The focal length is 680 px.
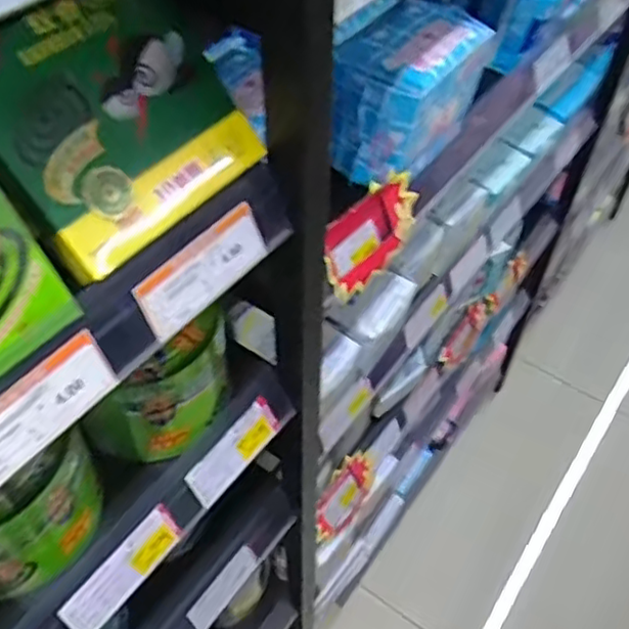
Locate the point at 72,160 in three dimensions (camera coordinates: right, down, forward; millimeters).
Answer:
(-125, -80, 351)

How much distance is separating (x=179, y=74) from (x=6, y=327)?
17.8cm

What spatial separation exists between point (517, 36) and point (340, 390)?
50.4cm

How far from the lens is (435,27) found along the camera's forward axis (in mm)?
624

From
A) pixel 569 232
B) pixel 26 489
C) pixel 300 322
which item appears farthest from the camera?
pixel 569 232

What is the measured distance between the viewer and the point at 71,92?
35.7 centimetres

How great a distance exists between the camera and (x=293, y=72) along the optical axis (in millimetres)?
394

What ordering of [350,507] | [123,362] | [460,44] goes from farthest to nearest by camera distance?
[350,507] > [460,44] > [123,362]

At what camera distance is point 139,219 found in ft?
1.227

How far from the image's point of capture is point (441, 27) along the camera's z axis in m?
0.624

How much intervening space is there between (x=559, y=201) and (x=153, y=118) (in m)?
1.477

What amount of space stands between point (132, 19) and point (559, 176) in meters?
1.335

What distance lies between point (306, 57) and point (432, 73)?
22.7cm

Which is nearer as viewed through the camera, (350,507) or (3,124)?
(3,124)

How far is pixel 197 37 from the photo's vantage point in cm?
40.4

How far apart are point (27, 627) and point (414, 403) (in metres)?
1.110

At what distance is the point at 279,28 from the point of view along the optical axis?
376 mm

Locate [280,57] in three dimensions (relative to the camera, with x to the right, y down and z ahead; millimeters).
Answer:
(-19, -146, 388)

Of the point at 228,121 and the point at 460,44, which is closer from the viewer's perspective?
the point at 228,121

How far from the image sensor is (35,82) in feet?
1.143

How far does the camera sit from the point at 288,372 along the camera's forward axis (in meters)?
0.601

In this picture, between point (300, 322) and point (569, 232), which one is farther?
point (569, 232)

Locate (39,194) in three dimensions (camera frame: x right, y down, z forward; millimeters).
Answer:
(-138, -60, 341)
